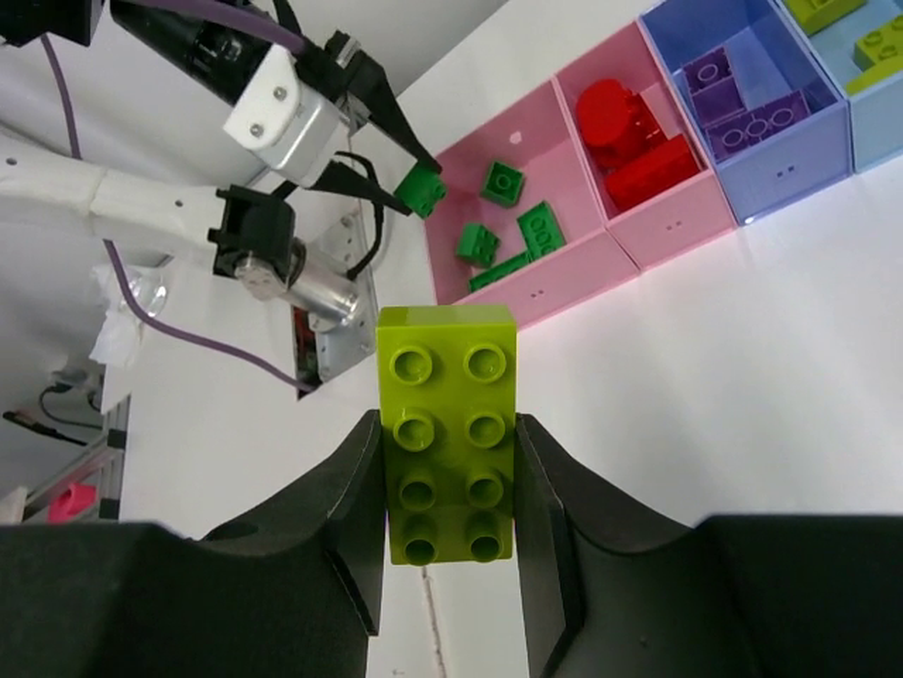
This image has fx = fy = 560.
Which lateral side of the fingertips, as seen in the photo, is the green brick at 502,187 on?
right
Which is it for the green brick at 502,187 to reach the lime brick at 446,359: farther from the camera, or closer to it?
closer
quick one: in the image, would the green brick at 502,187 go down or up to get to the lime brick at 446,359?
down
